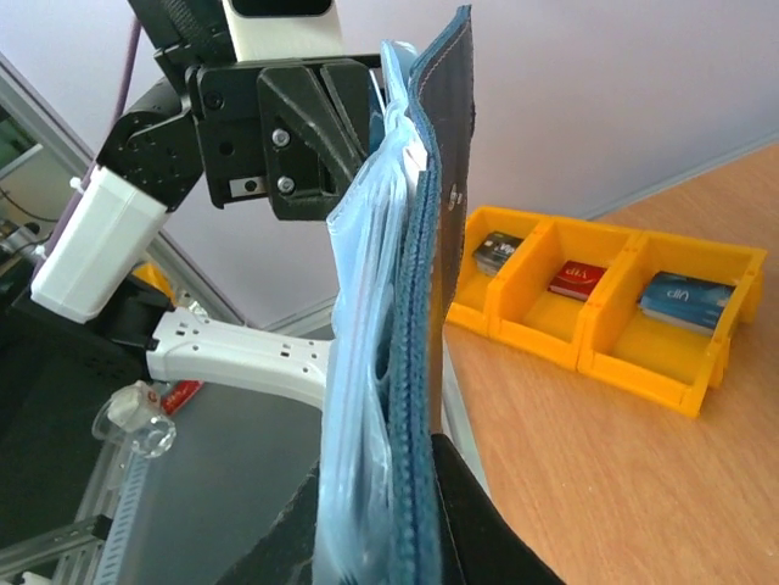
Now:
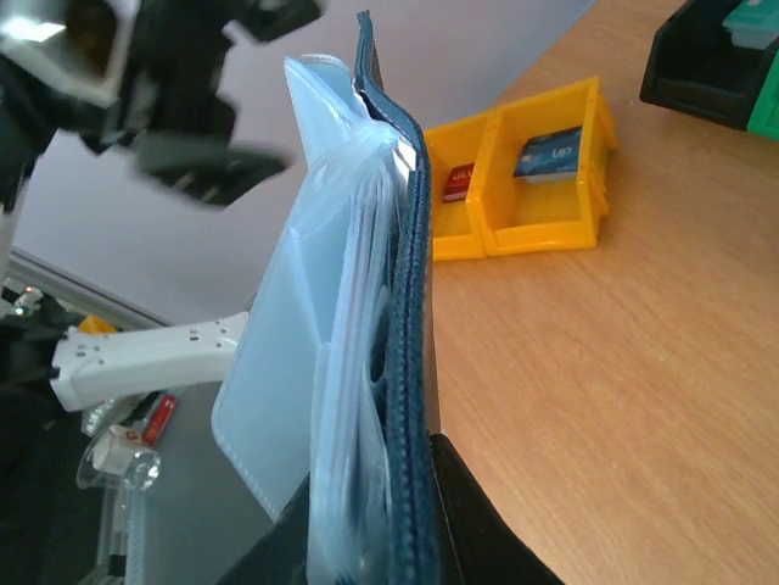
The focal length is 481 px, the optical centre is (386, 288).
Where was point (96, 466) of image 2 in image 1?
[110, 416]
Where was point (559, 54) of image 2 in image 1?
[706, 188]
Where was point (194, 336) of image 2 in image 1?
[285, 352]
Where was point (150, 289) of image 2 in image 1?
[226, 266]
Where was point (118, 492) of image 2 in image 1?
[120, 449]
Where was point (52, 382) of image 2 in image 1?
[148, 352]
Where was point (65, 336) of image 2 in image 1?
[171, 309]
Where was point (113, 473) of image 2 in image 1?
[123, 429]
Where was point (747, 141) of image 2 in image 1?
out of view
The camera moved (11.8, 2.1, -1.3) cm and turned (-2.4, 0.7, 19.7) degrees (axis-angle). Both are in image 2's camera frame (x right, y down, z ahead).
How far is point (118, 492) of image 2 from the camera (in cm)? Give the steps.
In image 1: (120, 449)
Lens distortion: small
Without the rotation = (120, 449) rotated by (2.4, -0.7, -19.7) degrees = (183, 508)
Disparity in x = 183 - 118 = 65 px
Pixels from centre = 183 - 386 = -203 px
Depth = (focal length * move right - pixels from centre * move ahead) / disparity = (481 * 11.8 - (-203) * (-1.3)) / 65 = (5675.8 - 263.9) / 65 = 5411.9 / 65 = 83.3 cm
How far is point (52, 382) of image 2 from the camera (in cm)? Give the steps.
In image 1: (148, 352)
Lens distortion: small
Without the rotation = (148, 352) rotated by (2.4, -0.7, -19.7) degrees = (175, 409)
Disparity in x = 175 - 52 = 123 px
Pixels from centre = 175 - 386 = -211 px
Depth = (focal length * move right - pixels from centre * move ahead) / disparity = (481 * 11.8 - (-211) * (-1.3)) / 123 = (5675.8 - 274.3) / 123 = 5401.5 / 123 = 43.9 cm
